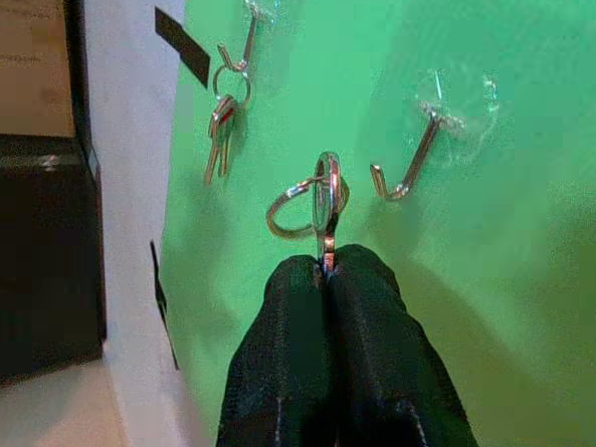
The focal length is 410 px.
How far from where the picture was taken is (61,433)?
31.37 inches

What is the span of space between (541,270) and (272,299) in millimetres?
58

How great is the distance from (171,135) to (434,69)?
225 millimetres

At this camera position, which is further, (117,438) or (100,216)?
(117,438)

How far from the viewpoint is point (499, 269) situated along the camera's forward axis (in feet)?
0.31

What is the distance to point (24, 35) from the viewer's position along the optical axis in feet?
1.73

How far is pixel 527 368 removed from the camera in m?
0.09

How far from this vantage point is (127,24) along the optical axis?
0.35m

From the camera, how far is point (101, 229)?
0.70 meters

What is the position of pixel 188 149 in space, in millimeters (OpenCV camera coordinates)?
(-70, -47, 258)

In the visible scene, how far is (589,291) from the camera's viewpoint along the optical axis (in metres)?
0.08

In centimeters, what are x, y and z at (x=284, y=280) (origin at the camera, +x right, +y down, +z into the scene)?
(-0.3, 1.2, 8.3)

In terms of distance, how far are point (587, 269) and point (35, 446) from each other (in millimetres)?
1000

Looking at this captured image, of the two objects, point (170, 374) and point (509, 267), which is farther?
point (170, 374)

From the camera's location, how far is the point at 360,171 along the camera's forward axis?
0.420 feet

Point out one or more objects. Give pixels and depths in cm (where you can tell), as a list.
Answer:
- key ring [310, 200]
- empty hook [417, 163]: 10.8 cm

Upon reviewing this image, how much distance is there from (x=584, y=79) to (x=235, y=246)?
0.553ft

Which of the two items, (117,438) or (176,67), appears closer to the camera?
(176,67)
